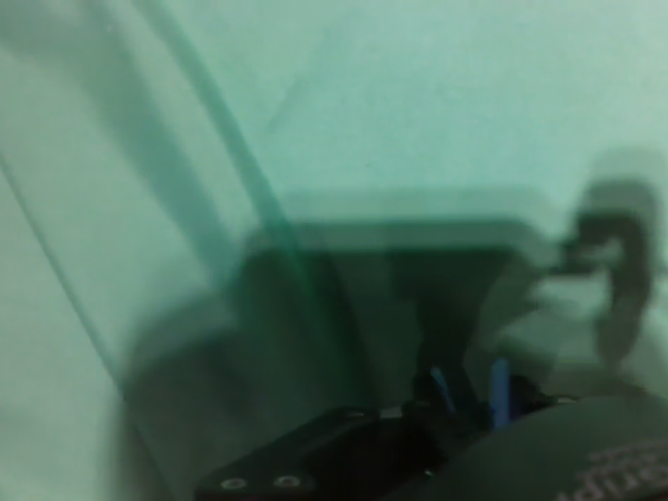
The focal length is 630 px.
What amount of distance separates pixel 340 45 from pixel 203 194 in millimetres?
65

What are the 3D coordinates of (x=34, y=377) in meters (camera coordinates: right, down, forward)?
(-0.105, 0.045, 0.227)

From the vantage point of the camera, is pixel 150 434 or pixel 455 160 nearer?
pixel 455 160

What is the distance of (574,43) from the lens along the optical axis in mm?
197

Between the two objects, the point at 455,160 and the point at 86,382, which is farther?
the point at 86,382

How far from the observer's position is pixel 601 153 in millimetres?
200

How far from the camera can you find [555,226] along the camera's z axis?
8.02 inches

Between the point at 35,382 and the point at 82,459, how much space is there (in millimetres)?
32

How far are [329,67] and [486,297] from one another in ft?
0.301

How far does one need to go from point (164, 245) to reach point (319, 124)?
2.57 inches

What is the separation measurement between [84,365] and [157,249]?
0.164 ft

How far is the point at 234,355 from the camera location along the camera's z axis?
0.716 ft

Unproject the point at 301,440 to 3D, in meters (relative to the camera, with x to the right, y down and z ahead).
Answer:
(-0.007, 0.040, 0.132)

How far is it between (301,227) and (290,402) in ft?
0.201

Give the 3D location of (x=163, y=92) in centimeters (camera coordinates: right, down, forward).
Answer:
(-5.3, -5.0, 20.2)

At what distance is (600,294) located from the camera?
0.672 ft

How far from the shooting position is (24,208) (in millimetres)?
217

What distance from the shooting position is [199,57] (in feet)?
0.682

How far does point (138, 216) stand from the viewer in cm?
21.2

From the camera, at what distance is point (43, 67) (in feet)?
0.674
